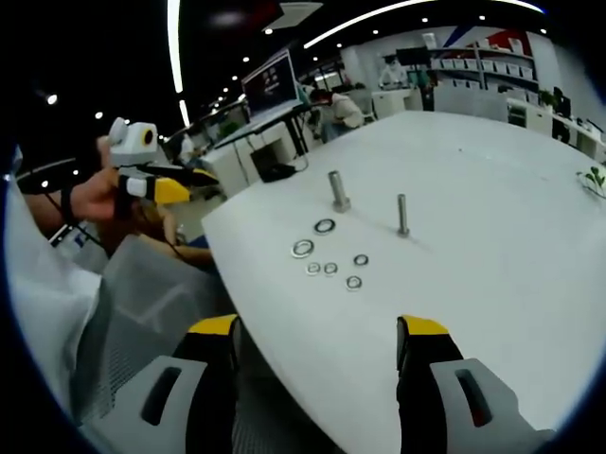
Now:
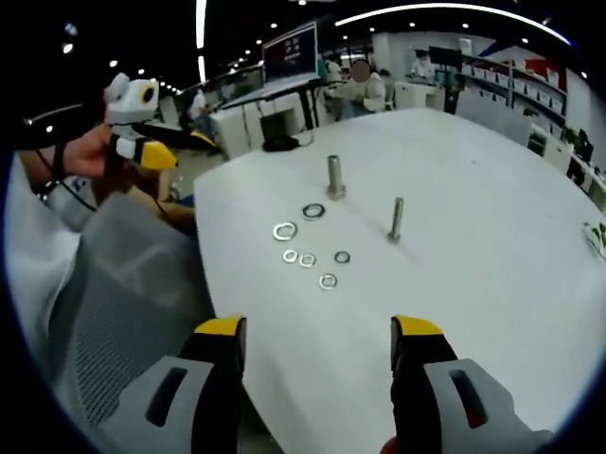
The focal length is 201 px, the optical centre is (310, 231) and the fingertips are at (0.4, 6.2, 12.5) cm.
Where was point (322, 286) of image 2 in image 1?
[348, 288]
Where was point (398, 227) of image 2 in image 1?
[405, 222]
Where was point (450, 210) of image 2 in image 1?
[449, 198]
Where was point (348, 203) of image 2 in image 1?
[355, 213]
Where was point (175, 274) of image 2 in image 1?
[198, 314]
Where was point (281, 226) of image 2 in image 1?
[297, 245]
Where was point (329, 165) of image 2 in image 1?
[331, 181]
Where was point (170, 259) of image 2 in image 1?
[191, 300]
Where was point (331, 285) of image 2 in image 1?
[357, 286]
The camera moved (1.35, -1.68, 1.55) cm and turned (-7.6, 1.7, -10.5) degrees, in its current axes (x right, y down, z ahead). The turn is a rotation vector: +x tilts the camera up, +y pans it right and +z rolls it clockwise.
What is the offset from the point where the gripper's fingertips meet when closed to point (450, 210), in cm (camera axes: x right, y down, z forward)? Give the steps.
In image 1: (449, 198)
Lens distortion: too large to triangulate
Depth ≈ 25.6 cm
Right of the camera ≈ 21.7 cm
Down from the camera ≈ -3.2 cm
From the fingertips = (right, down, depth) − fingertips = (21.7, -3.2, 25.6) − (0.4, 6.2, 12.5) = (21.3, -9.4, 13.1) cm
Between the fingers? no
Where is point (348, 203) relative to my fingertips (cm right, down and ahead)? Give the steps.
In image 1: (355, 213)
Lens distortion: small
With the camera's turn undone = (355, 213) rotated by (7.6, -1.7, 10.5) degrees = (355, 194)
Shift in y = 194 − 203 = -9 px, too small to triangulate
Depth ≈ 30.3 cm
Right of the camera ≈ 5.9 cm
Down from the camera ≈ -4.2 cm
From the fingertips = (right, down, depth) − fingertips = (5.9, -4.2, 30.3) − (0.4, 6.2, 12.5) = (5.5, -10.4, 17.8) cm
Between the fingers? no
